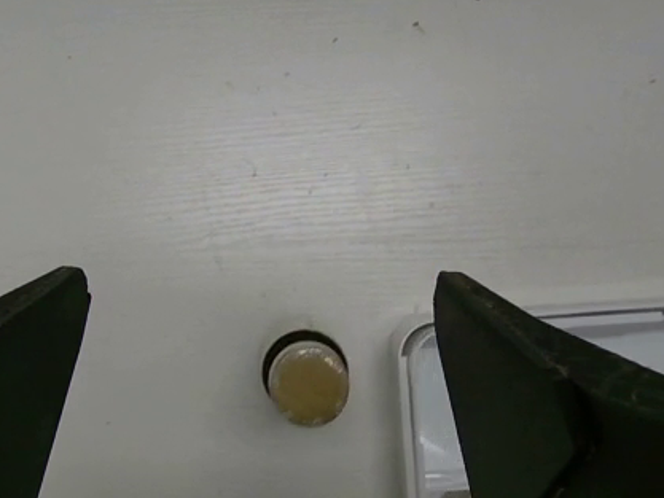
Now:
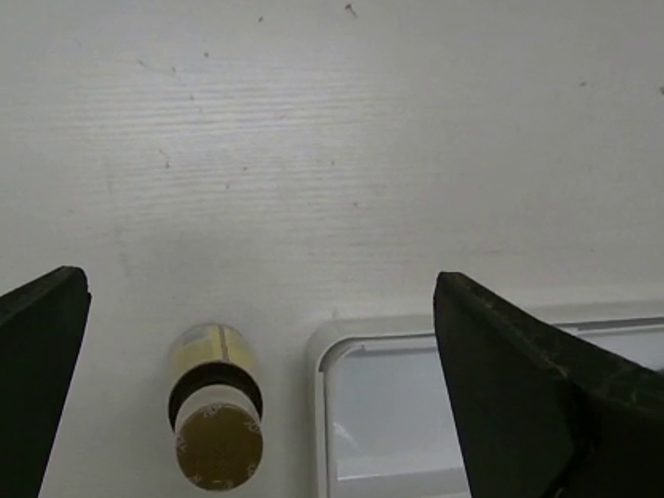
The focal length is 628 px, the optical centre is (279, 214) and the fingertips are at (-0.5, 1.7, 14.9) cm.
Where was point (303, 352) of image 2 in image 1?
[387, 344]
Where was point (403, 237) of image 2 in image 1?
[479, 234]
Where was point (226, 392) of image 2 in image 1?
[313, 341]
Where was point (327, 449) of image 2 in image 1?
[413, 434]
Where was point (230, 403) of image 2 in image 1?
[316, 351]
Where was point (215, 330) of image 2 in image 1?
[303, 324]
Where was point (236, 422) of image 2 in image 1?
[322, 361]
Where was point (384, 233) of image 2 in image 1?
[461, 230]
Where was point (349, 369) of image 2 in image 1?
[432, 358]
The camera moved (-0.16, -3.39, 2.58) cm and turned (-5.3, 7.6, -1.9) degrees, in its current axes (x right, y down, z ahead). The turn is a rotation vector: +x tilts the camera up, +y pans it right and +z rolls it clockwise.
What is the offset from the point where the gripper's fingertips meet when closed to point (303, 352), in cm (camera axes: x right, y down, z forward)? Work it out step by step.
In image 1: (387, 344)
Lens distortion: small
With the camera's turn undone = (387, 344) rotated by (5.3, -7.6, 1.9) degrees = (298, 285)
Shift in y = 285 − 352 = -67 px
Pixels from centre = 285 − 214 = 71 px
Depth = (focal length × move down − pixels from centre × move ahead) ÷ shift = (628 × (-3.39) − 71 × 2.58) ÷ (-67) = (-2128.92 − 183.18) ÷ (-67) = -2312.1 ÷ (-67) = 34.5 cm
Right of the camera = (x − centre x) × depth ÷ focal length = (303 − 279) × 34.5 ÷ 628 = 1.3 cm
Down from the camera = (y − centre y) × depth ÷ focal length = (352 − 214) × 34.5 ÷ 628 = 7.6 cm
From the fingertips = (right, down, depth) − fingertips = (1.3, 7.6, 34.5) − (-0.5, 1.7, 14.9) = (1.8, 5.9, 19.6) cm
Between the fingers? no
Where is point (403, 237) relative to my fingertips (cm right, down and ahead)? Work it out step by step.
In image 1: (479, 234)
Lens distortion: small
With the camera's turn undone = (479, 234) rotated by (5.3, -7.6, 1.9) degrees = (391, 181)
Shift in y = 181 − 237 = -56 px
Pixels from centre = 181 − 214 = -33 px
Depth = (focal length × move down − pixels from centre × move ahead) ÷ shift = (628 × (-3.39) − (-33) × 2.58) ÷ (-56) = (-2128.92 − (-85.14)) ÷ (-56) = -2043.78 ÷ (-56) = 36.5 cm
Right of the camera = (x − centre x) × depth ÷ focal length = (403 − 279) × 36.5 ÷ 628 = 7.2 cm
Down from the camera = (y − centre y) × depth ÷ focal length = (237 − 214) × 36.5 ÷ 628 = 1.3 cm
From the fingertips = (right, down, depth) − fingertips = (7.2, 1.3, 36.5) − (-0.5, 1.7, 14.9) = (7.7, -0.4, 21.6) cm
Between the fingers? no
